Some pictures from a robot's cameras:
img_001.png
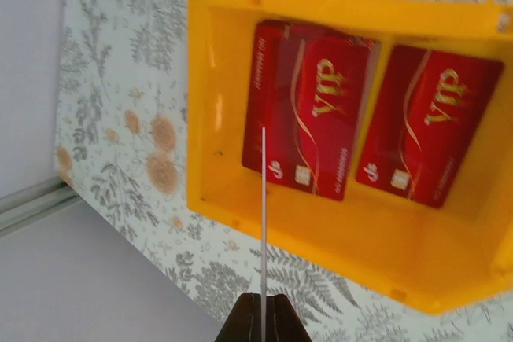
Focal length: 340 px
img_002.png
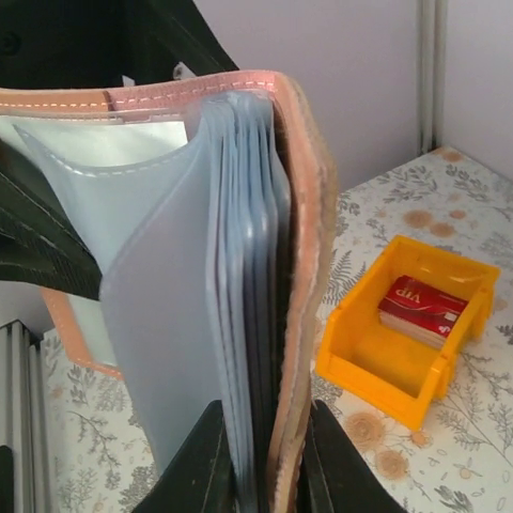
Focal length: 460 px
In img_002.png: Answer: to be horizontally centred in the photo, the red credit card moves left.
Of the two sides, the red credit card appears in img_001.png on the right.
